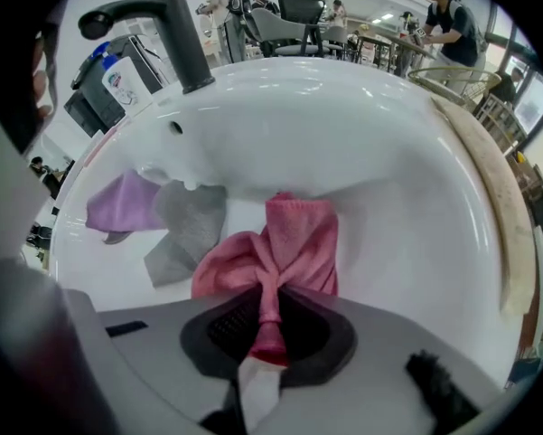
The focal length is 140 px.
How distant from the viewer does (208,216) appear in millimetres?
152

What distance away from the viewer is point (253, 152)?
0.127m

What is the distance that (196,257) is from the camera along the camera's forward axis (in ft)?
0.449

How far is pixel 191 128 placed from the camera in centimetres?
12.6

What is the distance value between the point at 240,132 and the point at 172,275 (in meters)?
0.187

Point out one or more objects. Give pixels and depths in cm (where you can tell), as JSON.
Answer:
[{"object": "purple towel", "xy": [119, 202]}, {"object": "pink towel", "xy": [294, 247]}, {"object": "sink", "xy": [408, 193]}, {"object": "grey towel", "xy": [189, 223], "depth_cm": 14.0}, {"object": "tap", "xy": [183, 39]}]

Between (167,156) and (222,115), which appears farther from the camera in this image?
(167,156)

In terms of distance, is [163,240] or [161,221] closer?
[161,221]

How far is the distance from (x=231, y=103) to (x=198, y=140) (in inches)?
2.60

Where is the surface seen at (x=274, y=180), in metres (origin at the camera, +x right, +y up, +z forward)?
(0.003, 0.040, 0.144)

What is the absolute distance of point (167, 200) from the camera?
135mm

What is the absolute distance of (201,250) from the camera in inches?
5.53

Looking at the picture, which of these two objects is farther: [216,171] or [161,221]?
[216,171]

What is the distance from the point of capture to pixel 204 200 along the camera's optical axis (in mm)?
173

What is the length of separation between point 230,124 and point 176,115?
2.93 inches

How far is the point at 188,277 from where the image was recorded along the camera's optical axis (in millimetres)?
148

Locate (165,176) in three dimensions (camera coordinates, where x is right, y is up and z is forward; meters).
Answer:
(-0.207, 0.080, 0.224)

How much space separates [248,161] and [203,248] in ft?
0.353
